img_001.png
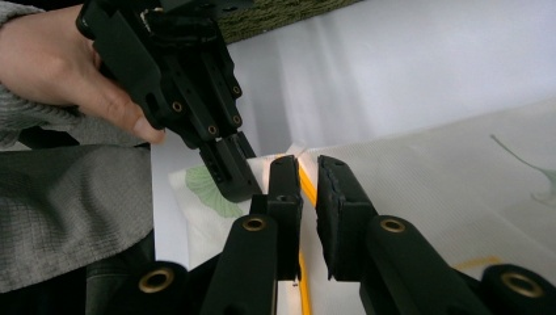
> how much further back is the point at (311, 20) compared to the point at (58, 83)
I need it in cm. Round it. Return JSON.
{"answer_cm": 12}
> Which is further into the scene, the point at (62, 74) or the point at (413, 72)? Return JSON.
{"answer": "point at (413, 72)"}
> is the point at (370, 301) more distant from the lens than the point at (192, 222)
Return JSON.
{"answer": false}
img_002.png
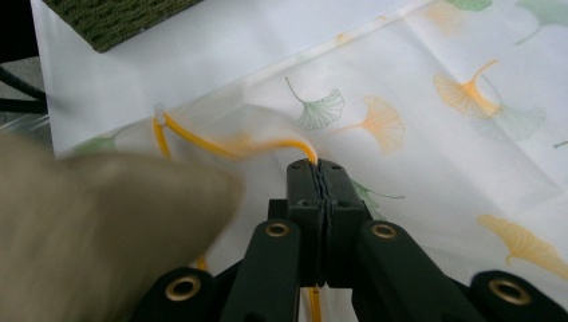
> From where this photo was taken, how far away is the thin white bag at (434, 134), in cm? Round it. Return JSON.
{"answer_cm": 23}
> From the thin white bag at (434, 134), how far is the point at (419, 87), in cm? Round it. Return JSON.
{"answer_cm": 5}
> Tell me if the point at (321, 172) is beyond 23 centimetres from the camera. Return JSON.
{"answer": false}
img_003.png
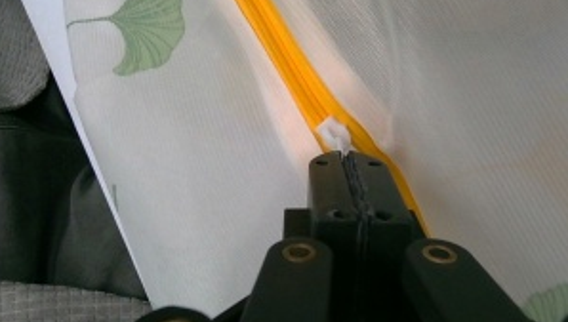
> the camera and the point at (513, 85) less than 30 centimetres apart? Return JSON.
{"answer": true}
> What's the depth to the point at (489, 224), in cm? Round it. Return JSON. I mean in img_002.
{"answer_cm": 20}
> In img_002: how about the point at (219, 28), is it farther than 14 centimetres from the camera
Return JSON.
{"answer": true}
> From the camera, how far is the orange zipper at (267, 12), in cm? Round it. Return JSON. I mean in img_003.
{"answer_cm": 17}
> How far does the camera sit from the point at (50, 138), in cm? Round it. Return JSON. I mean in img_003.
{"answer_cm": 37}
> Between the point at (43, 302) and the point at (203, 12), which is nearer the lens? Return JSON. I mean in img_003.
{"answer": "point at (203, 12)"}
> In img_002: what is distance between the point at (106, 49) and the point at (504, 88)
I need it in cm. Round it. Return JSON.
{"answer_cm": 40}
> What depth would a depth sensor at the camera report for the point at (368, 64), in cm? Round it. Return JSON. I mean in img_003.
{"answer_cm": 16}
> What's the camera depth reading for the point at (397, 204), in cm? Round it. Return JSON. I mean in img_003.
{"answer_cm": 8}
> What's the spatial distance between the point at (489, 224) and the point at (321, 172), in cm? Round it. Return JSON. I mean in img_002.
{"answer_cm": 16}
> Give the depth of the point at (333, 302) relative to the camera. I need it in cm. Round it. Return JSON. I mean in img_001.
{"answer_cm": 19}
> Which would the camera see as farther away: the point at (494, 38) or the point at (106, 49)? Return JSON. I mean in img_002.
{"answer": "point at (106, 49)"}
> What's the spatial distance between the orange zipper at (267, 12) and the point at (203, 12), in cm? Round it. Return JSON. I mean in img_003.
{"answer_cm": 3}
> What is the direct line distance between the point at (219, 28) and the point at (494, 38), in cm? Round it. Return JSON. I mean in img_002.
{"answer_cm": 26}
